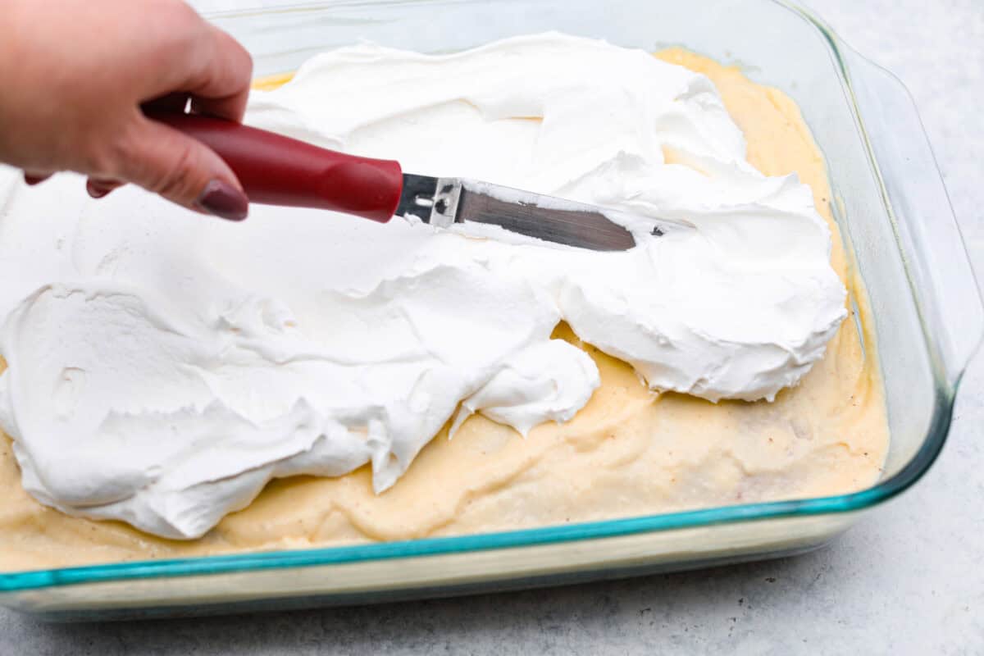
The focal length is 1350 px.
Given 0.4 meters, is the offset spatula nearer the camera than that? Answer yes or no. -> No.
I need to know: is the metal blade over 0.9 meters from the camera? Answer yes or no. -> No.
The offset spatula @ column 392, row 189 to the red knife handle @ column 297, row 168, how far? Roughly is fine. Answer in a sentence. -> The offset spatula @ column 392, row 189 and the red knife handle @ column 297, row 168 sit about 0.04 meters from each other.
